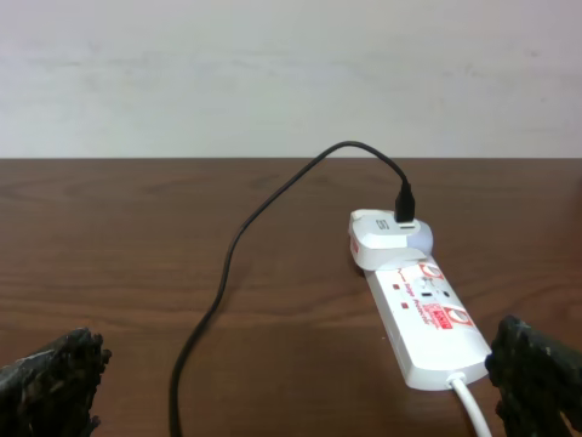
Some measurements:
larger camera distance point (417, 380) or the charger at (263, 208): the charger at (263, 208)
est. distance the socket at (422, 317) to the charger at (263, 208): 9 inches
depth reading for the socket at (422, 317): 12 inches
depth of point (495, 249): 17 inches
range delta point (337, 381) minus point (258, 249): -5 inches
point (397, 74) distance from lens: 23 inches
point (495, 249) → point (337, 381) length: 10 inches
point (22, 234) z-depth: 16 inches
